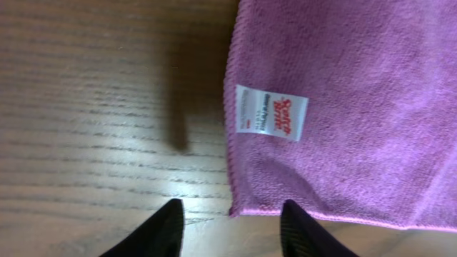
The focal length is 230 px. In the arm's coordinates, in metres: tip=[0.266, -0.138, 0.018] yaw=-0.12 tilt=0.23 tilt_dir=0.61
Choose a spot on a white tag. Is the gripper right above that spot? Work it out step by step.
White tag: at (270, 111)
Where the gripper would land: (218, 173)
Error right in the picture ≈ 0.024 m
Error up in the picture ≈ 0.036 m
Picture right, in the arm's axes = (cos(yaw), sin(yaw)) = (cos(-0.12), sin(-0.12)) = (0.993, -0.120)
Picture up, in the arm's axes = (-sin(yaw), cos(yaw)) = (0.120, 0.993)
Move = error right × picture right + error up × picture up = 0.024 × (0.993, -0.120) + 0.036 × (0.120, 0.993) = (0.028, 0.033) m
Goal = tip + move = (0.266, -0.138) + (0.028, 0.033) = (0.294, -0.105) m
Distance to move = √(0.028² + 0.033²) = 0.043 m
Lined up (within 0.02 m)? 0.043 ≥ 0.02, so no
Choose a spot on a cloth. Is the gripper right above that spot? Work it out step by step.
Cloth: at (359, 54)
Where the gripper would land: (218, 173)
Error right in the picture ≈ 0.064 m
Error up in the picture ≈ 0.062 m
Picture right, in the arm's axes = (cos(yaw), sin(yaw)) = (cos(-0.12), sin(-0.12)) = (0.993, -0.120)
Picture up, in the arm's axes = (-sin(yaw), cos(yaw)) = (0.120, 0.993)
Move = error right × picture right + error up × picture up = 0.064 × (0.993, -0.120) + 0.062 × (0.120, 0.993) = (0.071, 0.054) m
Goal = tip + move = (0.266, -0.138) + (0.071, 0.054) = (0.337, -0.084) m
Distance to move = √(0.071² + 0.054²) = 0.089 m
Lined up (within 0.02 m)? 0.089 ≥ 0.02, so no
